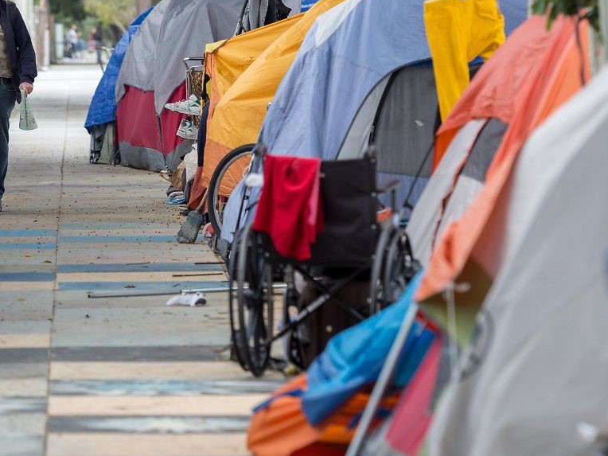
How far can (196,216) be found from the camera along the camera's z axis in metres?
23.6

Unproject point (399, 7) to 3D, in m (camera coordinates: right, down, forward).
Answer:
(0.59, -1.37, 18.21)

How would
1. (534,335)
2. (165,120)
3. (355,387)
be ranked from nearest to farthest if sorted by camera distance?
(534,335) < (355,387) < (165,120)

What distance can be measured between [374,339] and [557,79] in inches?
74.9

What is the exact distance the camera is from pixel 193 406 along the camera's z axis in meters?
12.7

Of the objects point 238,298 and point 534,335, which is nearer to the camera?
point 534,335

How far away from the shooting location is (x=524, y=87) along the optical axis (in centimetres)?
1281

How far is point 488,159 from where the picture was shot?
13.7 m

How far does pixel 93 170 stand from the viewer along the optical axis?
36.5 m

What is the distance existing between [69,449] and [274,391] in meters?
1.52

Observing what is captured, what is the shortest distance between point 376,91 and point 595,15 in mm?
7140

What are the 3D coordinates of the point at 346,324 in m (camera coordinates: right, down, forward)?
(0.20, 0.44, 13.51)

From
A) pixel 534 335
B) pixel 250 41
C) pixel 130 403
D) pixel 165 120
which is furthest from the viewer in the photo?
pixel 165 120

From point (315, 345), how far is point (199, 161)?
38.0 feet

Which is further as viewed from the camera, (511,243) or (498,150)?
(498,150)

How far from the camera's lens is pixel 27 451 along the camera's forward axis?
11236 millimetres

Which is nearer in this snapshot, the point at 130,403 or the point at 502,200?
the point at 502,200

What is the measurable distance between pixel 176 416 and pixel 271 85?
1059 centimetres

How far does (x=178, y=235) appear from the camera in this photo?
23.4 m

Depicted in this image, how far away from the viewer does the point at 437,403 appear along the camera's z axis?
363 inches

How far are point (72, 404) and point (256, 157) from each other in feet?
15.0

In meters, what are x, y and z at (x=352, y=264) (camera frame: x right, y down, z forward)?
(0.22, 0.17, 13.33)

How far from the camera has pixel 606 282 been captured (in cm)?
800
